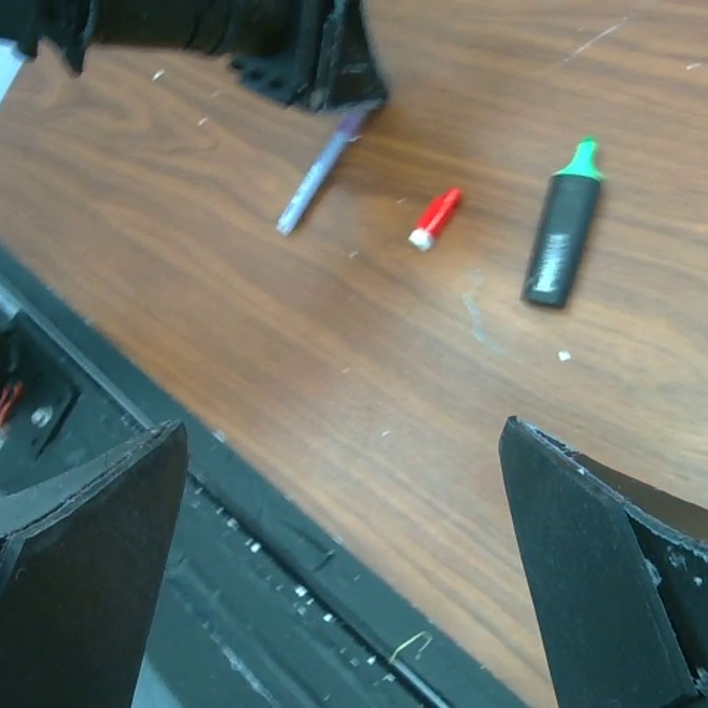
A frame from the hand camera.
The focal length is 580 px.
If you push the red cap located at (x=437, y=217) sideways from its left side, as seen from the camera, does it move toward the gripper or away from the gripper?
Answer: Away from the gripper
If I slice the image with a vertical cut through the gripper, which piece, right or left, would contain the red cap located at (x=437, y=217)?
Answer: Right
